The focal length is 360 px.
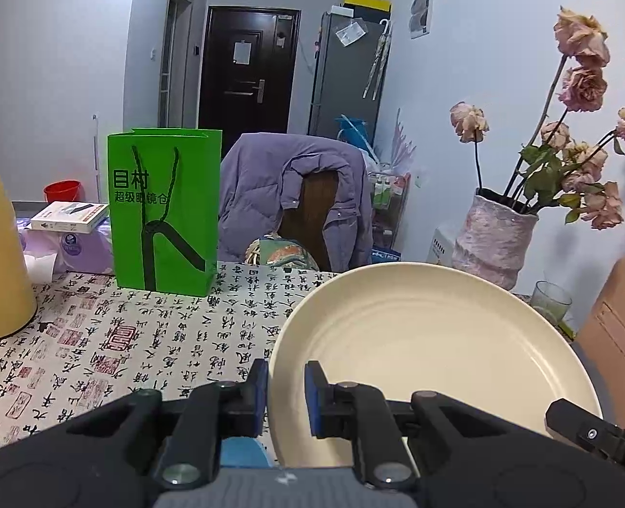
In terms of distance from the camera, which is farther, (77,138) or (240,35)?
(240,35)

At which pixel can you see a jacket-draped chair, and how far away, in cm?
[295, 200], 124.5 cm

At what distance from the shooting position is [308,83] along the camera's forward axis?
4.456 m

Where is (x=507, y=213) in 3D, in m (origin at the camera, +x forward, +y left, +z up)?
(0.536, -0.323, 0.072)

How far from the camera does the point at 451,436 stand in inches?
2.69

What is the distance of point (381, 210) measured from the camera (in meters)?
2.199

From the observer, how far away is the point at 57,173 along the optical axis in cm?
248.7

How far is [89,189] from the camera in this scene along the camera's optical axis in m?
2.600

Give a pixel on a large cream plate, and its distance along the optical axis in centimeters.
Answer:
(425, 345), 21.3 centimeters

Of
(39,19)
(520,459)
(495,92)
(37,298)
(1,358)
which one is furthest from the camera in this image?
(39,19)

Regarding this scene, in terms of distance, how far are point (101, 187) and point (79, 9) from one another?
1.577m

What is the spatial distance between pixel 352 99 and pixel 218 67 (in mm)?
2385

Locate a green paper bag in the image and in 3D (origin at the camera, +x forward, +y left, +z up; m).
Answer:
(164, 209), at (0.546, 0.236, 0.074)

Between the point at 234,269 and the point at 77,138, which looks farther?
the point at 77,138

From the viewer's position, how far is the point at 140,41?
237.6 cm

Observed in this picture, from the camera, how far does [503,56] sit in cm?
110.5

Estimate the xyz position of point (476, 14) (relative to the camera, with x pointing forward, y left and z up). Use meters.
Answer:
(1.257, -0.761, 1.101)

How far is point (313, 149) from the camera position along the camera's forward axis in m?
1.232

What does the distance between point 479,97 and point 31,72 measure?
3236mm

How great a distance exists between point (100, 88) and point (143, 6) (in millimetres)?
797

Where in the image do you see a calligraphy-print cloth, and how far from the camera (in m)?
(96, 345), 0.456 m
